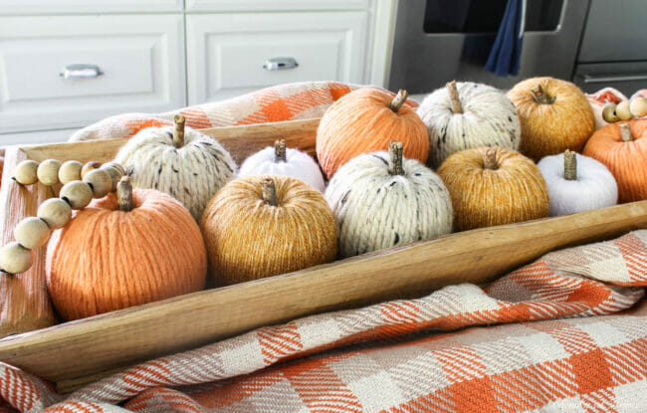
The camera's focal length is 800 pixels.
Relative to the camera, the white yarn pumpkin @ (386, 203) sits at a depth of 758mm.
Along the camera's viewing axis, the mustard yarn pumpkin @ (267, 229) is 711mm out.
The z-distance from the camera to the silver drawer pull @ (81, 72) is 1560mm.
